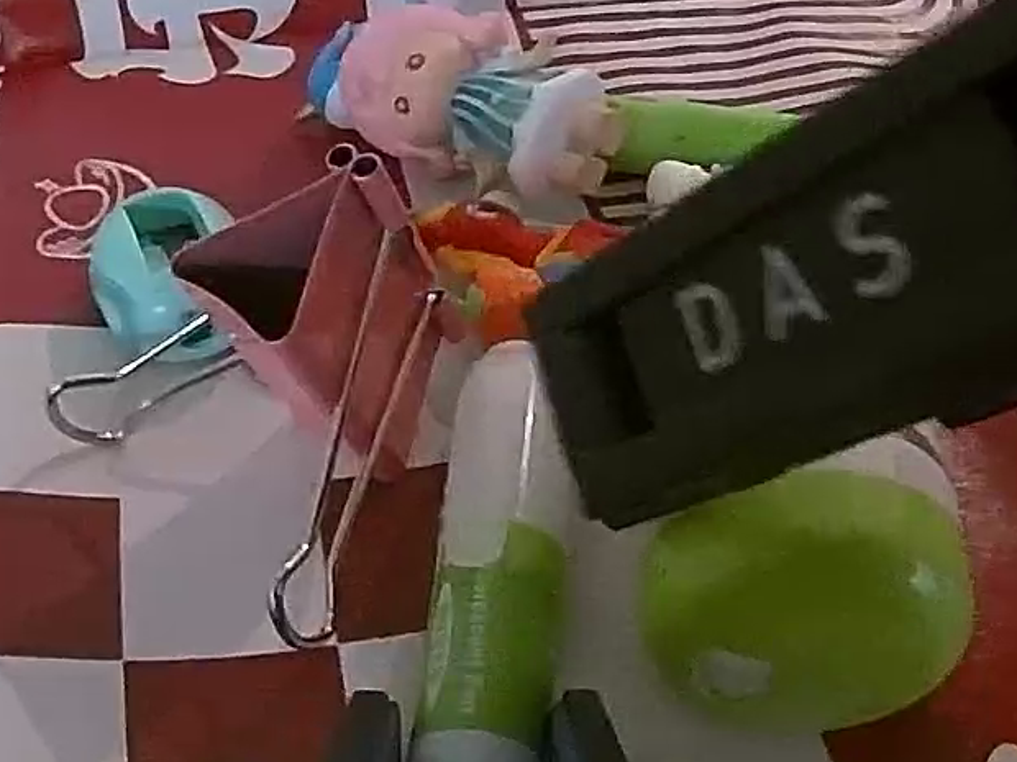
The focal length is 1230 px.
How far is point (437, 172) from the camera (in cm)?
26.1
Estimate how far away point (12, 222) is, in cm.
25.1
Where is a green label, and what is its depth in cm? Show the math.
Pixel: (497, 621)
Opposite edges: (431, 619), (559, 638)
Apparent size = √((559 - 431)² + (638 - 619)²) = 129 px
Actual size ≈ 1.7 cm
Depth = focal length × actual size / apparent size = 1230 × 1.7 / 129 = 16.2 cm
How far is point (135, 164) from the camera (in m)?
0.27
